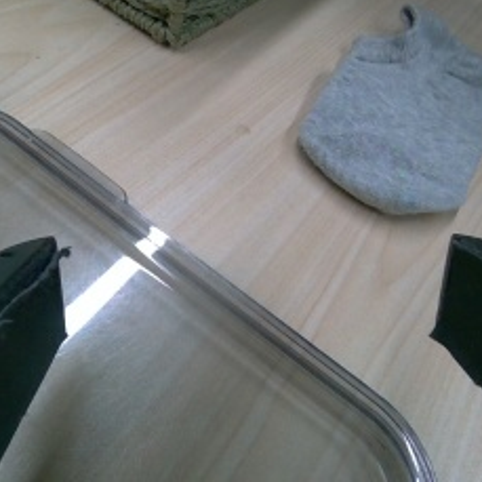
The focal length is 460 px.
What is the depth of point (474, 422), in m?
0.14
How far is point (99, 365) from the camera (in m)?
0.12
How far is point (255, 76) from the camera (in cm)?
21.1
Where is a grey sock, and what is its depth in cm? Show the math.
Location: (400, 116)
Edges: (337, 68), (478, 161)
Size in the image = sqrt((478 - 337)^2 + (161 - 68)^2) = 169 px
Physical size ≈ 7.9 cm
Depth = focal length * physical size / size in the image = 460 * 7.9 / 169 = 21.5 cm
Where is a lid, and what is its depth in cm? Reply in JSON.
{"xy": [188, 394], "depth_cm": 12.6}
